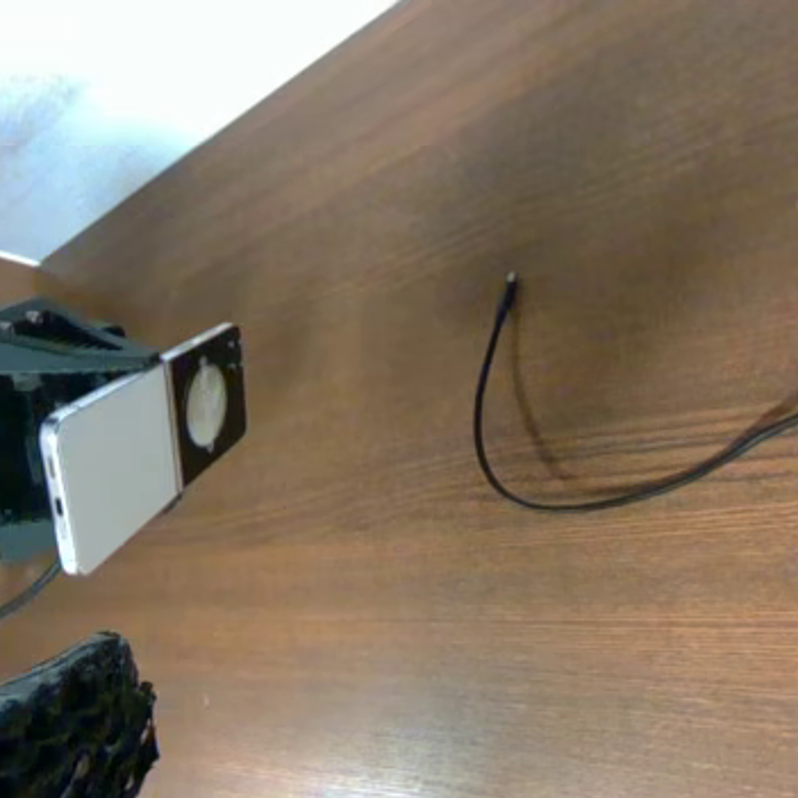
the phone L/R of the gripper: Left.
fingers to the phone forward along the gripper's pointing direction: 23.6 cm.
